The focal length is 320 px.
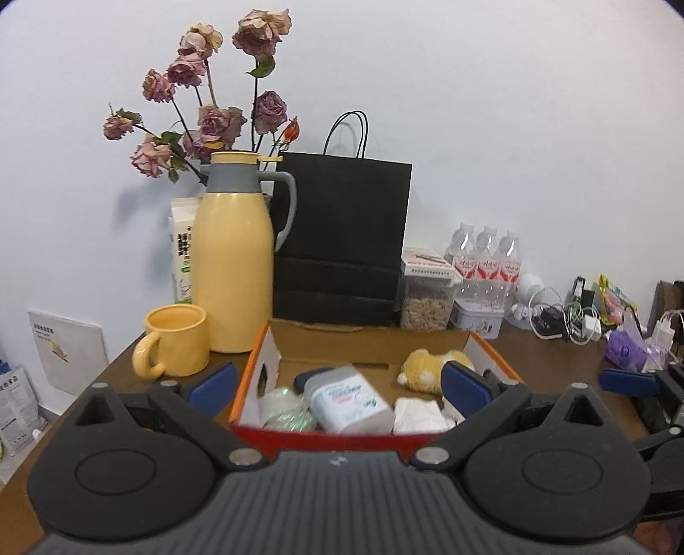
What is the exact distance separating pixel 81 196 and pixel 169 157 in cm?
48.2

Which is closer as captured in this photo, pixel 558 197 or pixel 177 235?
pixel 177 235

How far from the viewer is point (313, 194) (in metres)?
0.577

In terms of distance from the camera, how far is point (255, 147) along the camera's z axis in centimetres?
50.9

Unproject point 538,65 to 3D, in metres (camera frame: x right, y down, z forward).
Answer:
(0.519, -0.574, 0.560)

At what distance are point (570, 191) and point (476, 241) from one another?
13.04 inches

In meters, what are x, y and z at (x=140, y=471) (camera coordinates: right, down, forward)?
(-0.040, 0.037, 0.046)

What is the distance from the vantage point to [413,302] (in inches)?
24.19

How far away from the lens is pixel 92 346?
2.572 ft

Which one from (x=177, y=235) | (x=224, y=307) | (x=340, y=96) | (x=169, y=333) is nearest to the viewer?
(x=169, y=333)

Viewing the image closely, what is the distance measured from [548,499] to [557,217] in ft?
2.844

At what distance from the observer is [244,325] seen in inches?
18.97

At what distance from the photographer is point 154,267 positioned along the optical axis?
0.720m

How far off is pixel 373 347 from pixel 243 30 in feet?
1.634

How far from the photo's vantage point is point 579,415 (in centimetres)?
7.2

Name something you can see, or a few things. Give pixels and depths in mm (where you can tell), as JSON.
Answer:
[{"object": "black paper bag", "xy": [342, 239], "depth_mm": 596}, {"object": "clear tape roll", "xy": [284, 412]}, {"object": "yellow thermos", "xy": [233, 261], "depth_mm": 450}, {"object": "seed jar", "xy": [428, 295], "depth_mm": 612}, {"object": "tin", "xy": [479, 318], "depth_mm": 616}, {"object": "yellow mug", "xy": [175, 346], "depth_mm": 391}]

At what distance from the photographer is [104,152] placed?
624mm

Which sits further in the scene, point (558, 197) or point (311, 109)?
point (558, 197)
